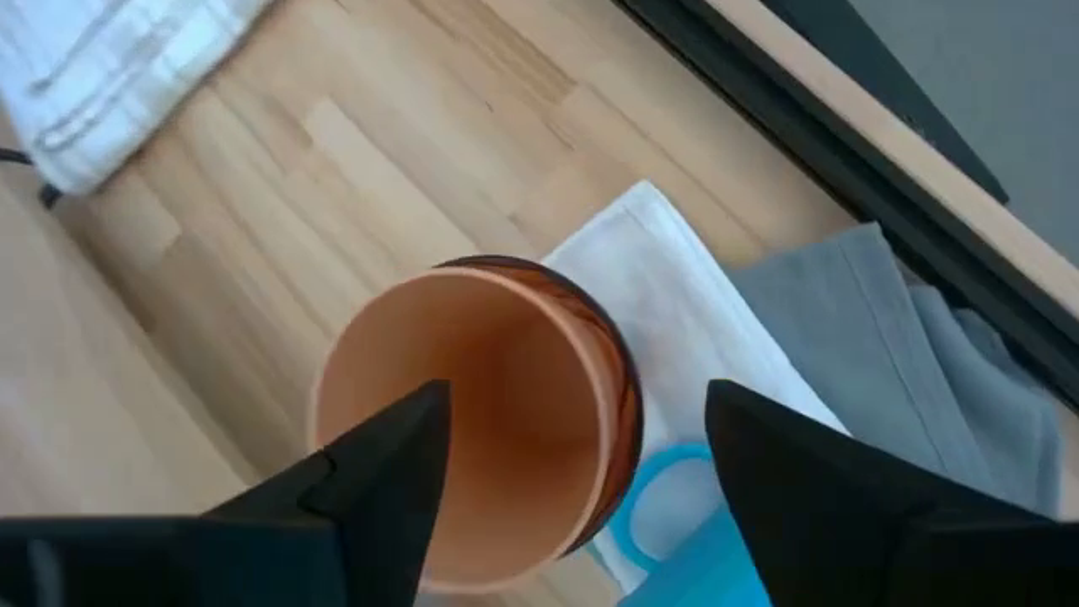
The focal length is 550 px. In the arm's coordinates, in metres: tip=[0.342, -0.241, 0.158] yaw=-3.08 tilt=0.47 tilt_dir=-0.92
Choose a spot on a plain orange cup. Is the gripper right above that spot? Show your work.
Plain orange cup: pixel (462, 326)
Going straight down, the gripper lands at: (597, 393)
Gap right in the picture ~ -0.052 m
Gap up in the picture ~ 0.014 m
Picture right, in the arm's axes = (cos(yaw), sin(yaw)) = (cos(-3.08), sin(-3.08)) = (-0.998, -0.062)
Picture up, in the arm's axes = (-sin(yaw), cos(yaw)) = (0.062, -0.998)
Move = gap right * picture right + gap up * picture up = -0.052 * (-0.998, -0.062) + 0.014 * (0.062, -0.998) = (0.053, -0.011) m
New position = tip + move = (0.342, -0.241) + (0.053, -0.011) = (0.395, -0.252) m
Distance to move = sqrt(0.053**2 + (-0.011)**2) = 0.054 m
Lined up (within 0.02 m)? 0.054 >= 0.02, so no
